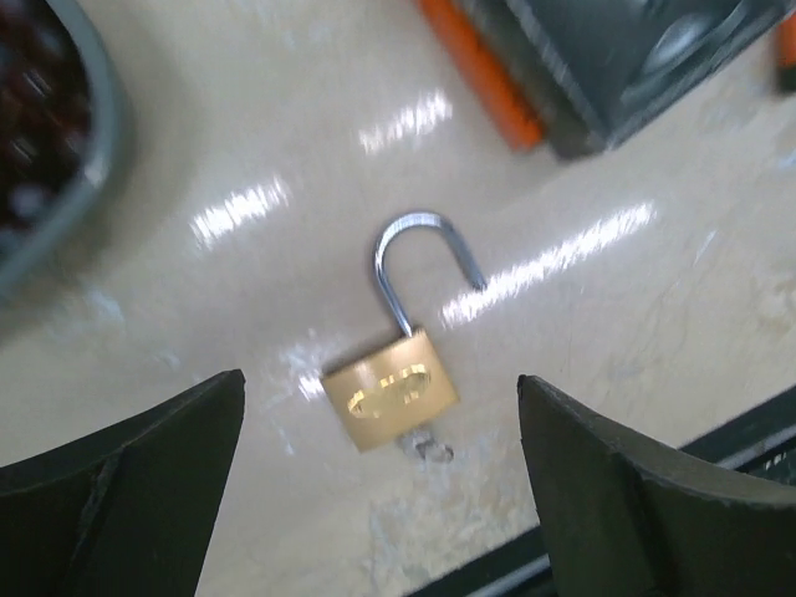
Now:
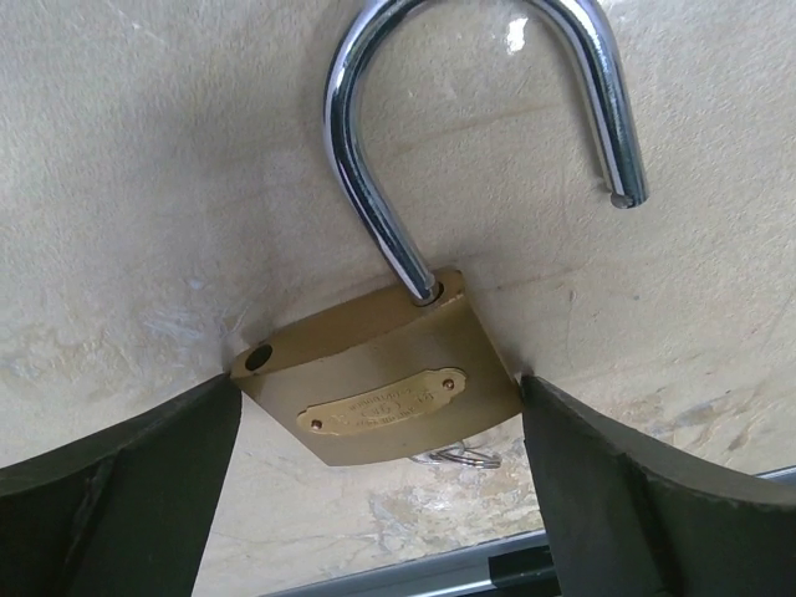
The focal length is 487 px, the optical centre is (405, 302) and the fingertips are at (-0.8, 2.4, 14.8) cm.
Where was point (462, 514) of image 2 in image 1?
[429, 532]
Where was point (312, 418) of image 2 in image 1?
[356, 403]
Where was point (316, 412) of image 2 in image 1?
[358, 398]
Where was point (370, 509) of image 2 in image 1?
[368, 524]
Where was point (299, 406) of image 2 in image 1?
[350, 394]
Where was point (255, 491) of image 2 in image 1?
[295, 504]
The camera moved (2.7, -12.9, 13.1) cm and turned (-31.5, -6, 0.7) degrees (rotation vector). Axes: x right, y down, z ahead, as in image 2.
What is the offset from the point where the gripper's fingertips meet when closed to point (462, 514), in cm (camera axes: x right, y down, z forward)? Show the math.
In image 1: (429, 532)
Lens distortion: small
Corrected for the turn = (429, 532) rotated by (31.5, 6, -0.7) degrees = (478, 249)
Shift in y = 249 - 514 = -265 px
Pixels from centre = 249 - 302 = -53 px
Depth = (focal length × move down - pixels from centre × move ahead) / shift = (487 × (-12.9) - (-53) × 13.1) / (-265) = (-6282.3 - (-694.3)) / (-265) = -5588 / (-265) = 21.1 cm
Right of the camera = (x - centre x) × depth / focal length = (462 - 405) × 21.1 / 487 = 2.5 cm
Down from the camera = (y - centre y) × depth / focal length = (514 - 302) × 21.1 / 487 = 9.2 cm
Offset = (right, down, depth) - fingertips = (2.5, 9.2, 21.1) - (-0.8, 2.4, 14.8) = (3.3, 6.8, 6.3) cm
Between the fingers? no
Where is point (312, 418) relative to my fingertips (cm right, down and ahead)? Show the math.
In image 1: (356, 403)
Lens distortion: small
Corrected for the turn = (356, 403) rotated by (31.5, 6, -0.7) degrees = (407, 127)
Shift in y = 127 - 418 = -291 px
Pixels from centre = 127 - 302 = -175 px
Depth = (focal length × move down - pixels from centre × move ahead) / shift = (487 × (-12.9) - (-175) × 13.1) / (-291) = (-6282.3 - (-2292.5)) / (-291) = -3989.8 / (-291) = 13.7 cm
Right of the camera = (x - centre x) × depth / focal length = (312 - 405) × 13.7 / 487 = -2.6 cm
Down from the camera = (y - centre y) × depth / focal length = (418 - 302) × 13.7 / 487 = 3.3 cm
Offset = (right, down, depth) - fingertips = (-2.6, 3.3, 13.7) - (-0.8, 2.4, 14.8) = (-1.8, 0.9, -1.1) cm
Between the fingers? yes
